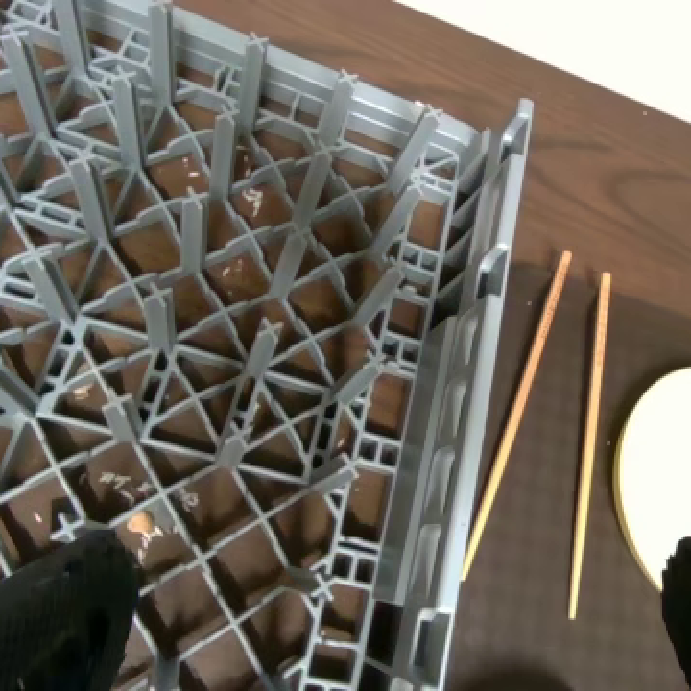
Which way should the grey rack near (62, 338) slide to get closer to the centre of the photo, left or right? right
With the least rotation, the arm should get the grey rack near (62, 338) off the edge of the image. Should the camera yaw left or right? right
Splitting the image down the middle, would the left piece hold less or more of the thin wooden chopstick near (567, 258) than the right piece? less
